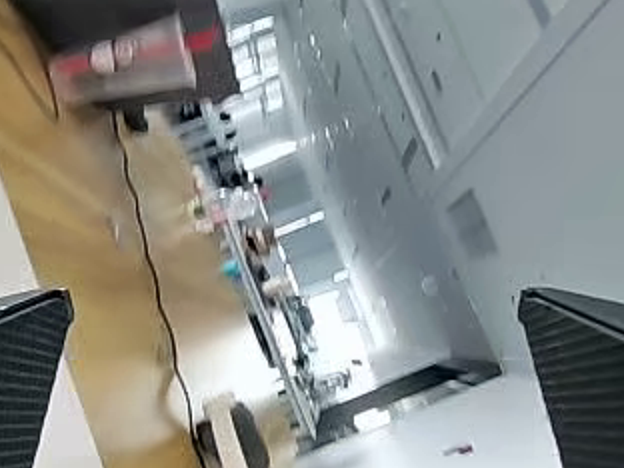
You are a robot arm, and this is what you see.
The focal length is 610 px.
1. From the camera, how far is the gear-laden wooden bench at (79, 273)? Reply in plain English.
About 0.585 m.
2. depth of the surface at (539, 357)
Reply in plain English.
It's 0.096 m away.
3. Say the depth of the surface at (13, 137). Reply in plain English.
I'd say 0.562 m.
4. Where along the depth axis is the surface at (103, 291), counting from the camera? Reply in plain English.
0.630 m or so.
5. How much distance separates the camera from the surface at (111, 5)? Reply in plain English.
That's 0.764 m.
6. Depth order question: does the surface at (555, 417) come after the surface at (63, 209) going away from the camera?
no
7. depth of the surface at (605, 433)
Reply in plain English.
About 0.077 m from the camera.
